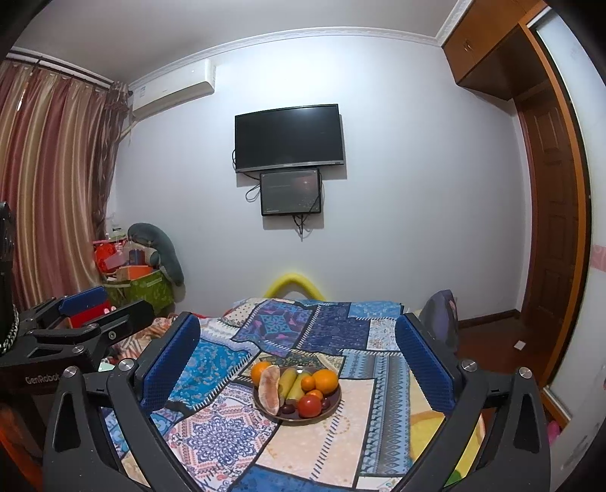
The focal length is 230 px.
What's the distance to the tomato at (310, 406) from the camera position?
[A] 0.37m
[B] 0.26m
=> A
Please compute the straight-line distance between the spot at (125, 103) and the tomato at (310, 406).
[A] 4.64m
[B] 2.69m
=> B
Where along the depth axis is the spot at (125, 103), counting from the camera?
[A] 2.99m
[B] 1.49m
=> B
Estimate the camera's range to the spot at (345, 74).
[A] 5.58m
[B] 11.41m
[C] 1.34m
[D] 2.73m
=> C
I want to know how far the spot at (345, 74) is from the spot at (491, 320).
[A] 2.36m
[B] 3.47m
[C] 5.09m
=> A
